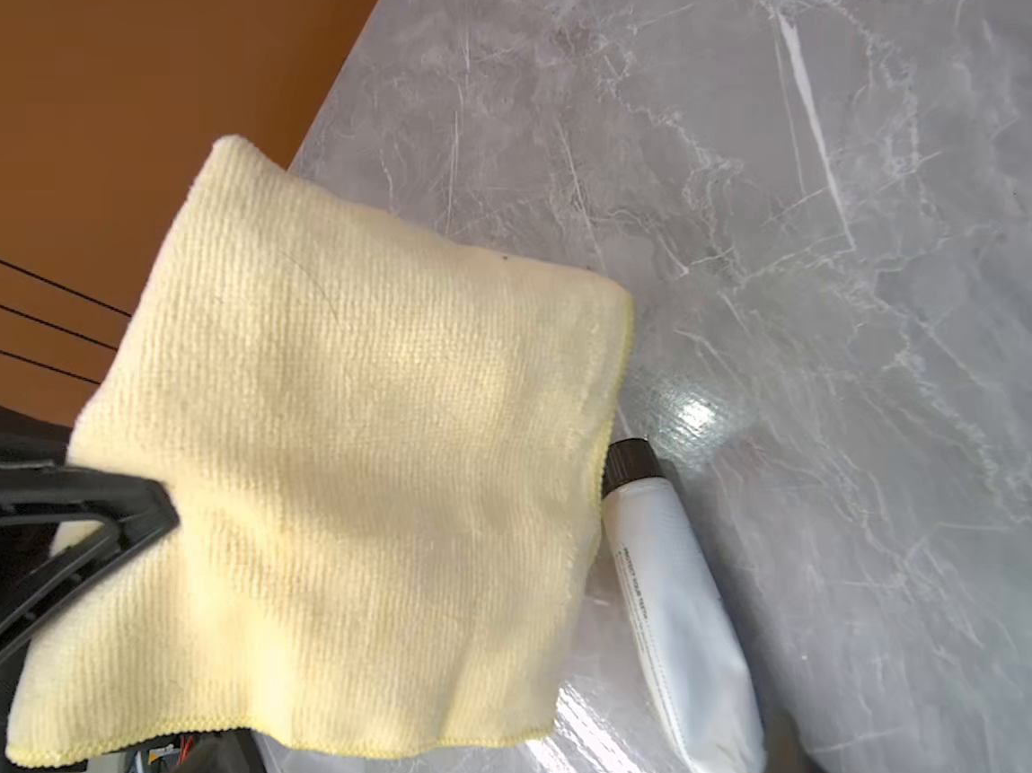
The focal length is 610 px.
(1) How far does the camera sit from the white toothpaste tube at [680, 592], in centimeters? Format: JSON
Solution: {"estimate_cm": 23.7}
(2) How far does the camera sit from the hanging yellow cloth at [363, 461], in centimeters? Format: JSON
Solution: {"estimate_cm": 17.5}
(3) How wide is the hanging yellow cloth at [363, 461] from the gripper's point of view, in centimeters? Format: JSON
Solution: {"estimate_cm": 15.4}
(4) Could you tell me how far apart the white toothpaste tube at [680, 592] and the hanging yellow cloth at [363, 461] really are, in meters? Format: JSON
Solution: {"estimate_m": 0.137}
